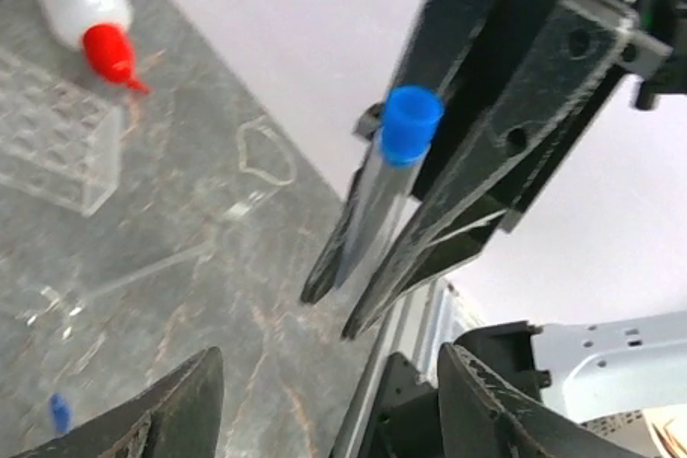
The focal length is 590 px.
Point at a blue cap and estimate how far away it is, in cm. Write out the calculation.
Location: (413, 109)
Opposite edges: (391, 163), (422, 87)
Apparent size = √((422 - 391)² + (163 - 87)²) = 82 px
Real size ≈ 1.9 cm
Depth = focal length · real size / apparent size = 590 · 1.9 / 82 = 13.7 cm
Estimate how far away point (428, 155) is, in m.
0.229
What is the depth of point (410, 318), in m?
0.642
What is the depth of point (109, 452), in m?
0.083
